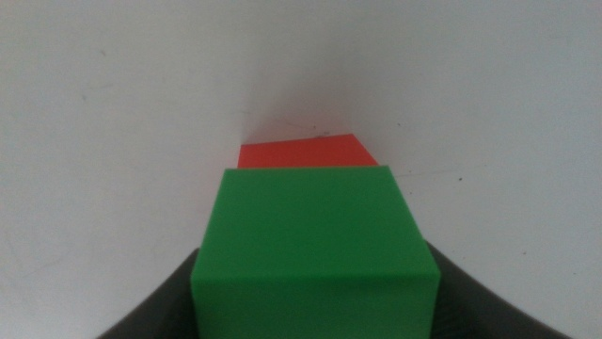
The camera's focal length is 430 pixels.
What's the range from the camera to the spot at 176,199? Answer in metres. about 0.18 meters
Between the red cube at 303,152 and the green cube at 315,250, what's closest to the camera? the green cube
What distance separates the spot at 188,208 from the camera? Answer in metres. about 0.18 meters
How far does the camera sit from the spot at 83,106? Answer in metres. about 0.17 meters
How far off is the spot at 146,264 from whoever took this picture? Answer in metres. about 0.19 meters
Is the camera more than 0.3 meters away from the spot at 527,120? (yes/no) no
Pick the nearer of the spot at 494,119 and the spot at 392,293. the spot at 392,293
